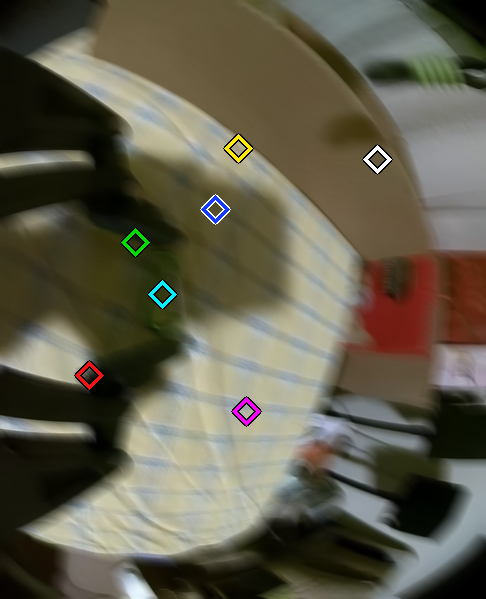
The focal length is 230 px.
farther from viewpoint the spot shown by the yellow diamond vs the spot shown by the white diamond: the spot shown by the yellow diamond
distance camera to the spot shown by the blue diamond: 14.1 centimeters
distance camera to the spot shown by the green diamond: 11.2 centimeters
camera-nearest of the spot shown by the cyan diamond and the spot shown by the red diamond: the spot shown by the red diamond
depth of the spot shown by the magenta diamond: 15.1 centimeters
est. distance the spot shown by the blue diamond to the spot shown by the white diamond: 12.1 centimeters
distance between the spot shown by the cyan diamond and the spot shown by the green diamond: 3.2 centimeters
